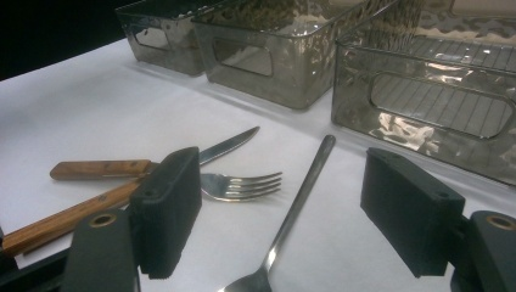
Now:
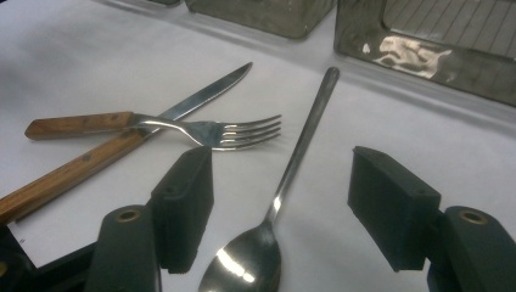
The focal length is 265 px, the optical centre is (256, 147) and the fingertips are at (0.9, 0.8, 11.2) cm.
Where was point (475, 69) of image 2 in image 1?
[453, 145]
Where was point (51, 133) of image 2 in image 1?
[74, 174]
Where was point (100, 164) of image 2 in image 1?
[115, 205]
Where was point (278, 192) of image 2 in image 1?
[275, 243]
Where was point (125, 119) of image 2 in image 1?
[143, 166]
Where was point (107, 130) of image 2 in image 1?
[125, 175]
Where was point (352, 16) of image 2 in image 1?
[346, 95]
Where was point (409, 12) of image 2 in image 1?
[396, 95]
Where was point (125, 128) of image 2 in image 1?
[142, 174]
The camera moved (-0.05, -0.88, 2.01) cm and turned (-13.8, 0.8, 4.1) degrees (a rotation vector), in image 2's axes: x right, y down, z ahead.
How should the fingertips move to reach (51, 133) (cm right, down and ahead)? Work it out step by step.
Match in image 1: (74, 174)
Lens distortion: small
With the camera's turn undone = (74, 174) rotated by (13.8, -0.8, -4.1) degrees = (69, 123)
Shift in x = 69 - 51 = 18 px
Pixels from centre = 69 - 256 = -187 px
Depth = (focal length × move right - pixels from centre × move ahead) / shift = (265 × (-0.05) - (-187) × 2.01) / 18 = (-13.25 - (-375.87)) / 18 = 362.62 / 18 = 20.1 cm
Right of the camera ≈ -15.7 cm
Down from the camera ≈ -1.1 cm
Offset = (right, down, depth) - fingertips = (-15.7, -1.1, 20.1) - (0.9, 0.8, 11.2) = (-16.6, -1.9, 8.9) cm
Is that point where the fingertips would close? no
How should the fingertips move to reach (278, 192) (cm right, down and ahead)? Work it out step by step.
Match in image 1: (275, 243)
Lens distortion: small
With the camera's turn undone = (275, 243) rotated by (13.8, -0.8, -4.1) degrees = (275, 174)
Shift in y = 174 - 192 = -18 px
Pixels from centre = 174 - 147 = 27 px
Depth = (focal length × move down - pixels from centre × move ahead) / shift = (265 × (-0.88) - 27 × 2.01) / (-18) = (-233.2 - 54.27) / (-18) = -287.47 / (-18) = 16.0 cm
Right of the camera = (x - centre x) × depth / focal length = (278 - 256) × 16.0 / 265 = 1.3 cm
Down from the camera = (y - centre y) × depth / focal length = (192 - 147) × 16.0 / 265 = 2.7 cm
Offset = (right, down, depth) - fingertips = (1.3, 2.7, 16.0) - (0.9, 0.8, 11.2) = (0.4, 1.9, 4.8) cm
Is that point where the fingertips would close? no
